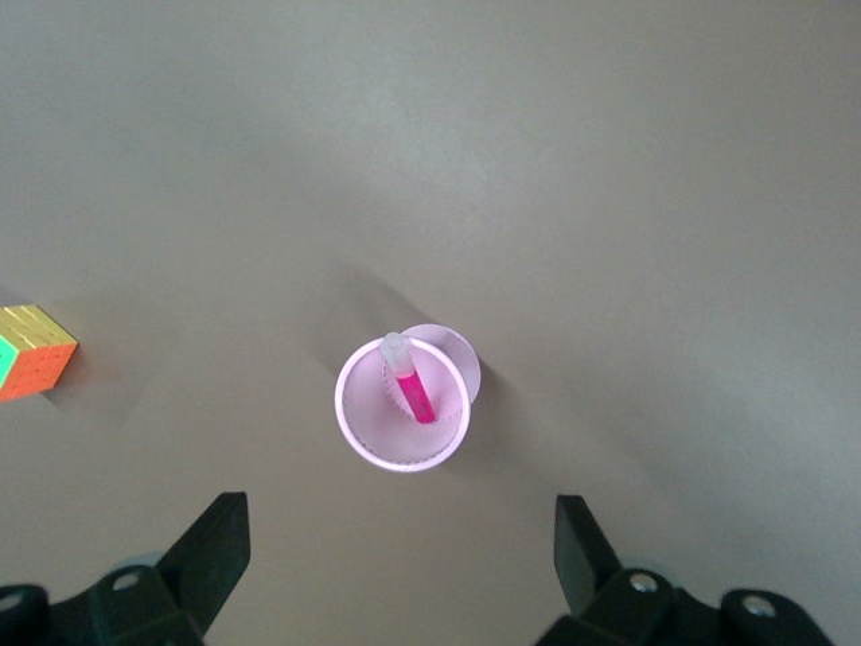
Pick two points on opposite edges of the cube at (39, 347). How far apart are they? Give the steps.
Physical size ≈ 7.9 cm
Endpoints: (39, 308), (39, 392)
Size in pixels = 392 - 308 = 84 px
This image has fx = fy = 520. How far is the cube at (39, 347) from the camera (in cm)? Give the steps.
Distance from the camera = focal length * physical size / size in pixels = 520 * 7.9 / 84 = 48.9 cm
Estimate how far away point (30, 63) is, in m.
0.466
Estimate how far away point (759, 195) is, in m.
0.360
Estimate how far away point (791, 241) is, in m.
0.360
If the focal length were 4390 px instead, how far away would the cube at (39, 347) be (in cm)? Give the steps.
Distance from the camera = focal length * physical size / size in pixels = 4390 * 7.9 / 84 = 412.9 cm
